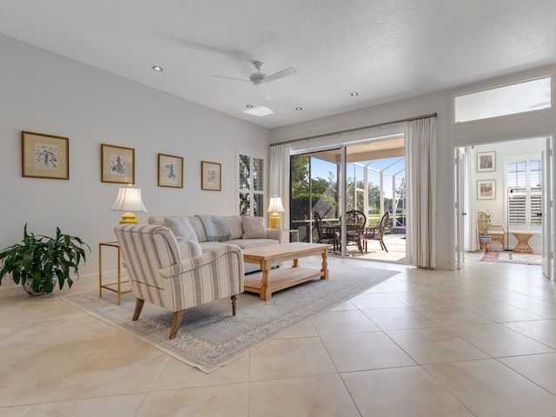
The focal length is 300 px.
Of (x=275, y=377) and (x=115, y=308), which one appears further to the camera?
(x=115, y=308)

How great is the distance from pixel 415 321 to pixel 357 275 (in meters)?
1.84

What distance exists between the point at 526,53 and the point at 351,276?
3.56 metres

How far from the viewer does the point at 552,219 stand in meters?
4.18

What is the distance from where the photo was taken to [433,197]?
4988 millimetres

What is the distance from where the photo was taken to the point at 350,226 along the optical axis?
6.29 metres

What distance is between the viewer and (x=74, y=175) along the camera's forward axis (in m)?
3.96

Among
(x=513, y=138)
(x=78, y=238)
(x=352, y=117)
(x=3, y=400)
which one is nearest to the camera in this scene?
(x=3, y=400)

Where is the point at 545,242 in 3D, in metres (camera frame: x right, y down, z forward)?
(3.85, 0.49, 4.39)

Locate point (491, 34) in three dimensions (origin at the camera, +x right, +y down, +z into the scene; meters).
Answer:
(2.31, -1.89, 3.30)

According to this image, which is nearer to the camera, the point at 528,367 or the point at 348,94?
the point at 528,367

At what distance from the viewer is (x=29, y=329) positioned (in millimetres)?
2488

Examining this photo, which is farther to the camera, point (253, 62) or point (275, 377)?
point (253, 62)

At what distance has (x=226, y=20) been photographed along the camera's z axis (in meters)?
3.08

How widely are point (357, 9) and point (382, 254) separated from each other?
5139 millimetres

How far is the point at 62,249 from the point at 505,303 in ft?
15.7

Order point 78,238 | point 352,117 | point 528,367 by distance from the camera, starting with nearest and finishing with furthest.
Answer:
point 528,367
point 78,238
point 352,117

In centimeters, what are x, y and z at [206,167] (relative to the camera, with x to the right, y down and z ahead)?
(-134, -77, 569)

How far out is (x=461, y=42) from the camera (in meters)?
3.46

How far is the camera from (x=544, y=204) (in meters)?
4.43

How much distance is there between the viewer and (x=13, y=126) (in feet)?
11.4

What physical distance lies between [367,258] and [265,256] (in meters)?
3.27

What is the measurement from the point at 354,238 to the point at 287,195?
1745mm
